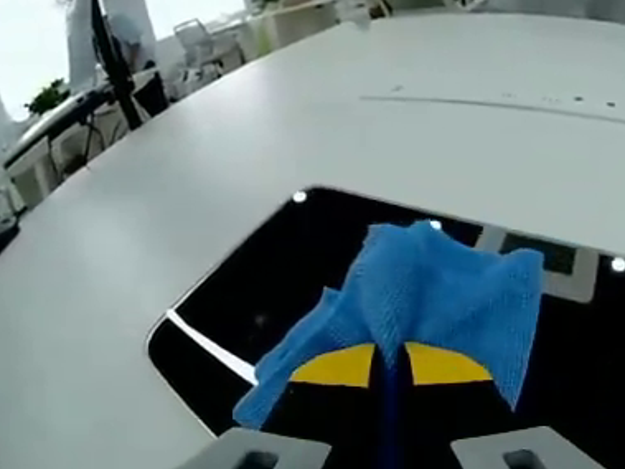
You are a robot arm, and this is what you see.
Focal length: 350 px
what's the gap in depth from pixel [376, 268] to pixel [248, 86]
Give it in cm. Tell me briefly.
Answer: Something like 42.7 centimeters.
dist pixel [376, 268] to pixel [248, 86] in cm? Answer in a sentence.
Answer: The distance is about 52.3 centimeters.
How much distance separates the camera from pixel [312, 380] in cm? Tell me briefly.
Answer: About 9.1 centimeters from the camera.
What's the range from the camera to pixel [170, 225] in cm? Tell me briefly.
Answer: Depth: 27.3 centimeters.
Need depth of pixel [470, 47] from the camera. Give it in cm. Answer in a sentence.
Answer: Its depth is about 44.1 centimeters.
